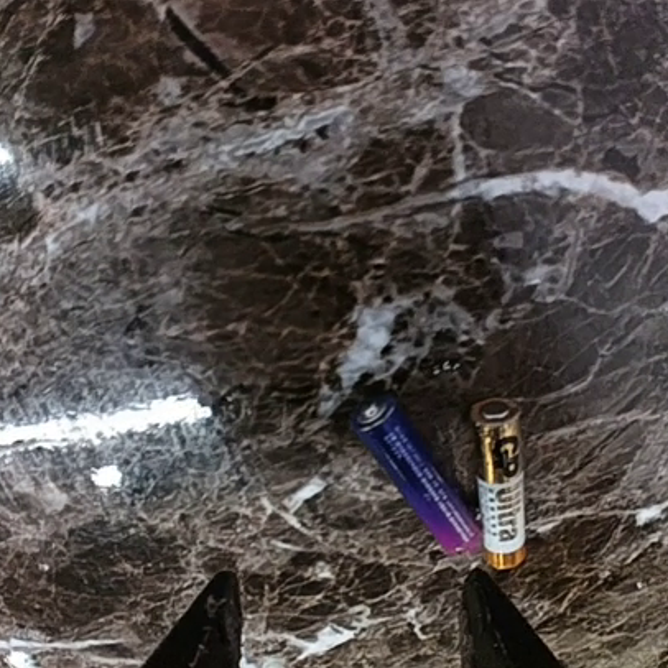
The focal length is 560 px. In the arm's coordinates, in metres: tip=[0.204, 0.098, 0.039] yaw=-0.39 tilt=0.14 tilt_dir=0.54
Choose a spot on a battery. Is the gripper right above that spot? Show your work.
Battery: at (497, 417)
Spot straight below the gripper: (339, 500)
Offset right in the picture ≈ 0.031 m
Offset up in the picture ≈ 0.024 m
Picture right, in the arm's axes = (cos(yaw), sin(yaw)) = (cos(-0.39), sin(-0.39)) = (0.925, -0.380)
Picture up, in the arm's axes = (-sin(yaw), cos(yaw)) = (0.380, 0.925)
Move = offset right × picture right + offset up × picture up = 0.031 × (0.925, -0.380) + 0.024 × (0.380, 0.925) = (0.038, 0.010) m
Target = tip + move = (0.204, 0.098) + (0.038, 0.010) = (0.242, 0.108) m
Length of the move = √(0.038² + 0.010²) = 0.039 m
Lined up (within 0.02 m)? 0.039 ≥ 0.02, so no
